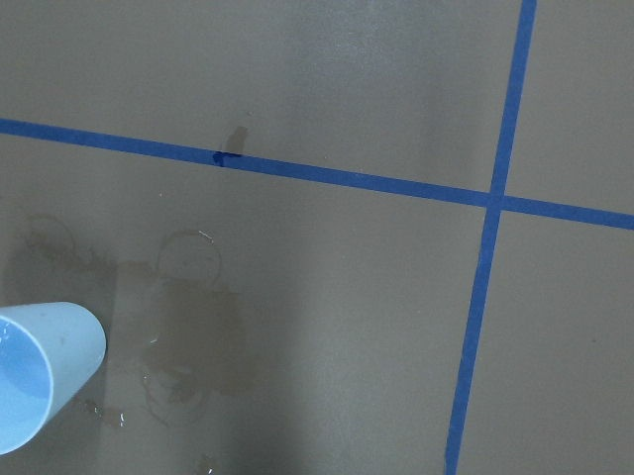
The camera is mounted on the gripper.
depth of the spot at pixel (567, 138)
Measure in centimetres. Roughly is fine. Around 31 cm
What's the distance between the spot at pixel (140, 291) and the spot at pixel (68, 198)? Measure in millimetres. Around 80 mm
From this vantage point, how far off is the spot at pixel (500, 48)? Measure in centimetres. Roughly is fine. Around 31 cm
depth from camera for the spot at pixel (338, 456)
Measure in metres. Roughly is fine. Around 0.32 m
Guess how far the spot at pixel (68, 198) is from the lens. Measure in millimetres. Around 313 mm
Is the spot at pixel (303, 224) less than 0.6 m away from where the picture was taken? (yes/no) Yes
